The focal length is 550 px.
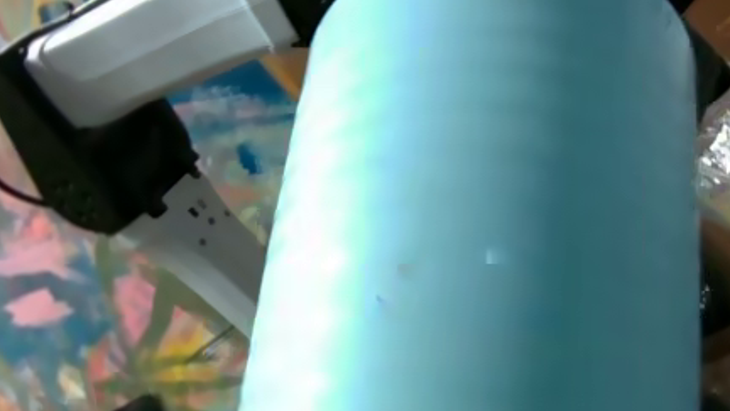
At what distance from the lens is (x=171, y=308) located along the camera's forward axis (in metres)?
1.227

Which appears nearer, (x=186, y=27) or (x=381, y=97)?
(x=381, y=97)

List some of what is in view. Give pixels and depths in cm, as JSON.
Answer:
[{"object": "cup", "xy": [489, 244], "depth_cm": 6.6}]

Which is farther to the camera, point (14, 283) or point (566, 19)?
point (14, 283)

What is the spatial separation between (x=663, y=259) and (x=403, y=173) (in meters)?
0.037

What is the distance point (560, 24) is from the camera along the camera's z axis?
0.078 meters

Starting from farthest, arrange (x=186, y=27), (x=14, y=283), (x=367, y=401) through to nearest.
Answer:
1. (x=14, y=283)
2. (x=186, y=27)
3. (x=367, y=401)

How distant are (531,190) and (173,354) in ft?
4.420

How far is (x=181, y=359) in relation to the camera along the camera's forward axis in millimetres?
1290

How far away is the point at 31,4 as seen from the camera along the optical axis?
985mm

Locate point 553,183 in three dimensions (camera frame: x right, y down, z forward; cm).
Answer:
(2.4, -0.3, 6.9)

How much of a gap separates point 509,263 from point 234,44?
0.246 m

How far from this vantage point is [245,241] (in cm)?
46.4

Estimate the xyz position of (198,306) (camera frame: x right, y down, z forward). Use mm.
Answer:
(-360, 223, 1220)

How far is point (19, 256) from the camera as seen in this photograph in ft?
3.920

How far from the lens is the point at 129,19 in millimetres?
300

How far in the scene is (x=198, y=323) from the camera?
1.242 meters
